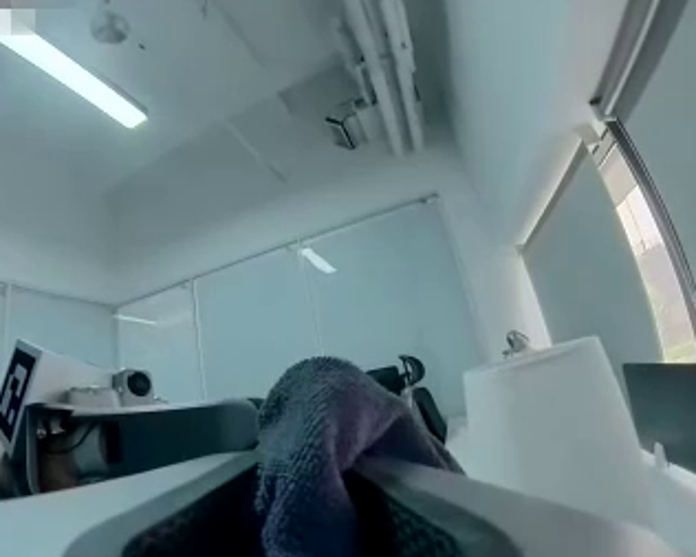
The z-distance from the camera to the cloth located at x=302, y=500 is 72 mm.
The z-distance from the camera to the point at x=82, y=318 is 2945 mm.
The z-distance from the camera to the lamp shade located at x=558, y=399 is 195 mm.
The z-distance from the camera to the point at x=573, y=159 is 1178 mm.
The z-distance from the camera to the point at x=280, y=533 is 70 mm.
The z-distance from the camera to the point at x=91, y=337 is 2981 mm.
